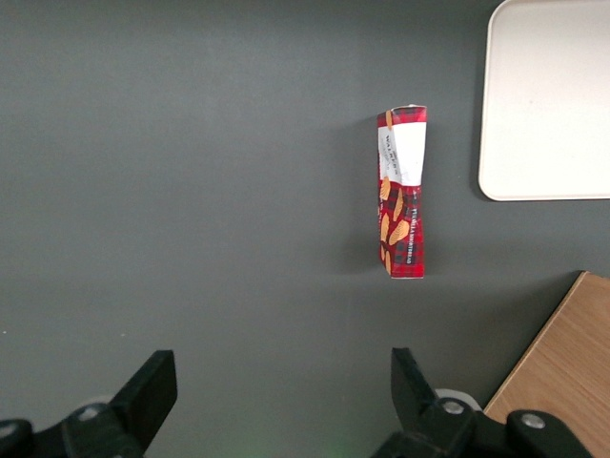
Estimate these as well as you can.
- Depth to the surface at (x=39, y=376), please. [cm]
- 65.1 cm.
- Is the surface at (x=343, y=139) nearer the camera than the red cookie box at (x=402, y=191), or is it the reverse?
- The red cookie box at (x=402, y=191).
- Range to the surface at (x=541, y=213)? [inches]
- 21.3 in.
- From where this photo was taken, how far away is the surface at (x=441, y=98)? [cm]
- 51.5 cm.
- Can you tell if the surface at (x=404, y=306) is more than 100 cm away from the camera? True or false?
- False.
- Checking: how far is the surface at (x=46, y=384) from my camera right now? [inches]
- 25.7 in.
